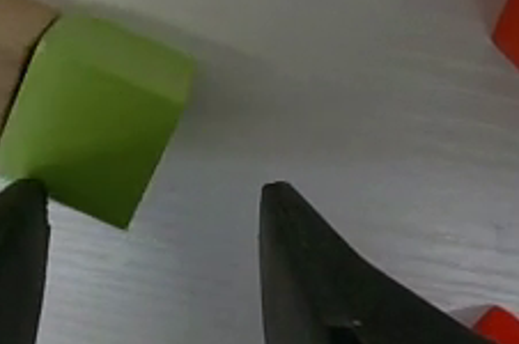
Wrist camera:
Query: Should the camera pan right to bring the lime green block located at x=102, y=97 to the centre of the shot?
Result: no
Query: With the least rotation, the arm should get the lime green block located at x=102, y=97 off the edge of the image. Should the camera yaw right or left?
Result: right
